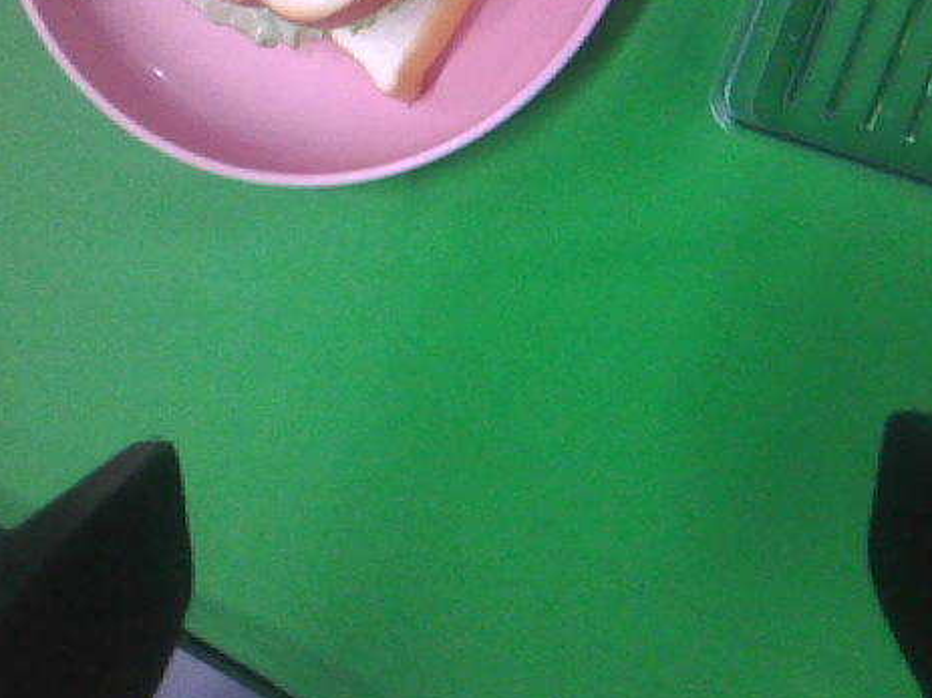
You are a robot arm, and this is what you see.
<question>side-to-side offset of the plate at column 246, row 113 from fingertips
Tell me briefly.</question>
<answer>Something like 78 mm to the left.</answer>
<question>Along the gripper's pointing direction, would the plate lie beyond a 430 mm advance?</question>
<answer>No.</answer>
